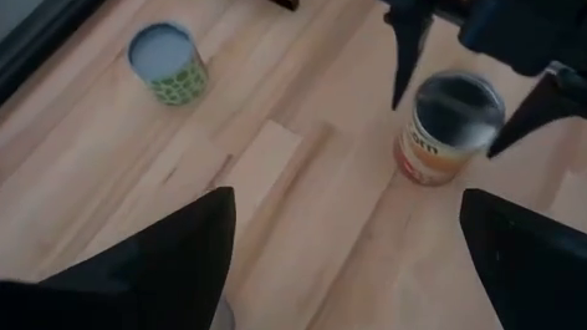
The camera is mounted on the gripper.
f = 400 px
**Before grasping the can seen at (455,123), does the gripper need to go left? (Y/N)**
N

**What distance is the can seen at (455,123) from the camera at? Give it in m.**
0.294 m

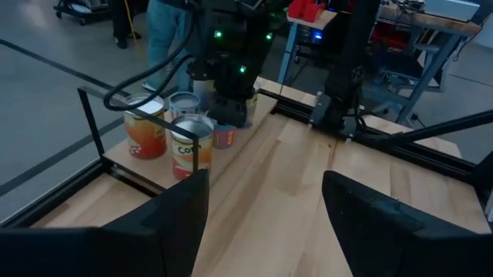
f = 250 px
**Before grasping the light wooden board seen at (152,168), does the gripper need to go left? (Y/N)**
Y

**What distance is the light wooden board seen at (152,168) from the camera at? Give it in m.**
0.442 m

